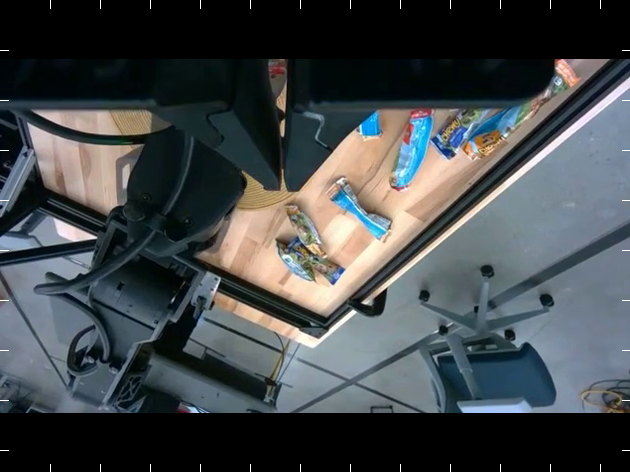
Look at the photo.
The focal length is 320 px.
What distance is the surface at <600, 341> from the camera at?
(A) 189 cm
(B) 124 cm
(A) 189 cm
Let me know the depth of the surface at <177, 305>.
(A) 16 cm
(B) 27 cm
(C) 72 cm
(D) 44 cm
(B) 27 cm
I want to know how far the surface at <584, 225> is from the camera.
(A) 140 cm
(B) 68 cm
(A) 140 cm
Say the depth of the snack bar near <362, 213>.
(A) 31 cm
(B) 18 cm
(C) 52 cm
(C) 52 cm
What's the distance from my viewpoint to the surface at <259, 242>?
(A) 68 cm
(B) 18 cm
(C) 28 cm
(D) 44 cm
(A) 68 cm
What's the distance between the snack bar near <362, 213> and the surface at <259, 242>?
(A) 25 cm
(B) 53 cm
(A) 25 cm
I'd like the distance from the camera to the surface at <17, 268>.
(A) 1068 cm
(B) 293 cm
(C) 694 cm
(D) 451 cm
(B) 293 cm
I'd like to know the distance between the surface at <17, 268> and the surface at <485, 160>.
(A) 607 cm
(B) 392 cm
(B) 392 cm
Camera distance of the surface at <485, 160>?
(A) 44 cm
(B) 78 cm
(A) 44 cm
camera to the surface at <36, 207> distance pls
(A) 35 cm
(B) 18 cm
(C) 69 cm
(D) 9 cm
(C) 69 cm
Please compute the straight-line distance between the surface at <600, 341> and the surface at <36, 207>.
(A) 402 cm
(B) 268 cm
(B) 268 cm
